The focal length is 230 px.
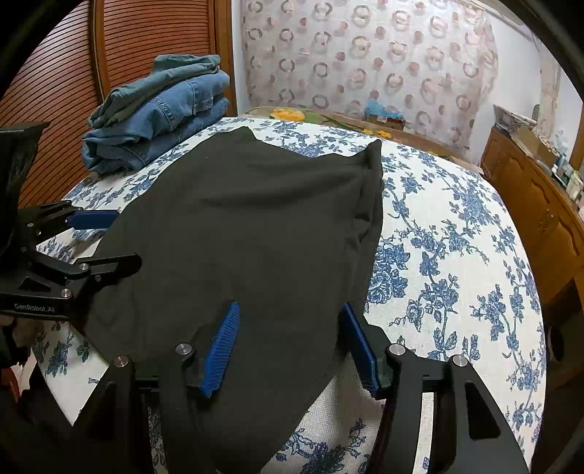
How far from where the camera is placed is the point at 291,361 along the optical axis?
0.355 feet

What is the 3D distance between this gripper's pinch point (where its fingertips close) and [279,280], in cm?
2.2

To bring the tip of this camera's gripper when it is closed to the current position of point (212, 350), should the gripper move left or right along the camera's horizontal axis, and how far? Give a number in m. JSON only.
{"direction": "left", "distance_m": 0.031}

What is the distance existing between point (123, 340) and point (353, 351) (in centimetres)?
13.5

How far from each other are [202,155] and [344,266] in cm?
20.4

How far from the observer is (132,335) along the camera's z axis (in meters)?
0.110

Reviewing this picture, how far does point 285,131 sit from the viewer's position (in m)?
0.327

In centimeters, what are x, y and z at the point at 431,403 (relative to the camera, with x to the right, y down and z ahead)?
(8.0, 8.7, 8.9)

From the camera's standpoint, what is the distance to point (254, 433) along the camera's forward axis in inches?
3.20

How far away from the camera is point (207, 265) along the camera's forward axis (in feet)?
0.480

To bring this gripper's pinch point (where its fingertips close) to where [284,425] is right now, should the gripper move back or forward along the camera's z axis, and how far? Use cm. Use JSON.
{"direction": "back", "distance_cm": 4.2}

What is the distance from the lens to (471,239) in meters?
0.173

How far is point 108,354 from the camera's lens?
0.097 meters

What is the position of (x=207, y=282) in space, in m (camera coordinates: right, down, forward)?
(-0.053, 0.020, 0.139)

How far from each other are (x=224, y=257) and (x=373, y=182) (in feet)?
0.477

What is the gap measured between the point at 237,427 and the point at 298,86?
216.0 cm

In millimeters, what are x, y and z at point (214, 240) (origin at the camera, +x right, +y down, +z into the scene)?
(-56, -8, 160)

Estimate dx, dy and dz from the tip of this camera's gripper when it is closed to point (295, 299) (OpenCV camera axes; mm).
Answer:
(1, -9, 1)

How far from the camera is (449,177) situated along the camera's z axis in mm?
247

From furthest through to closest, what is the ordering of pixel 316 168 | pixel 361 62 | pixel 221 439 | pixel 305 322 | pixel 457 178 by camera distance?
1. pixel 361 62
2. pixel 457 178
3. pixel 316 168
4. pixel 305 322
5. pixel 221 439

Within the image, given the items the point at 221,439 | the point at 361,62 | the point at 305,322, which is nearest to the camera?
the point at 221,439

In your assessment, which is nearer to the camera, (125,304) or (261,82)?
(125,304)

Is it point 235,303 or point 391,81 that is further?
point 391,81

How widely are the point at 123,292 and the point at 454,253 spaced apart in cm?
26.5

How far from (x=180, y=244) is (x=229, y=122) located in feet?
1.059

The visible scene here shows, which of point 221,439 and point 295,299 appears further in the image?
point 295,299

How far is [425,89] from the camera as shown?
48.17 inches
